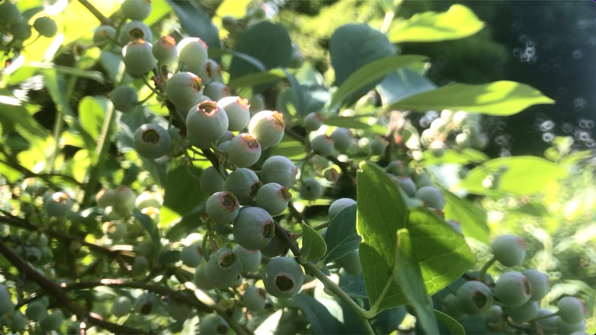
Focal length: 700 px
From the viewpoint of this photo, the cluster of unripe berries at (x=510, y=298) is 20.2 centimetres away.
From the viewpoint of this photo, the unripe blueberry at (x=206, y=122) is 16.4 centimetres away.
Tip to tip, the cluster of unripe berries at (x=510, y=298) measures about 4.4 centimetres.
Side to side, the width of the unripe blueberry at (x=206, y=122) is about 1.1 centimetres.
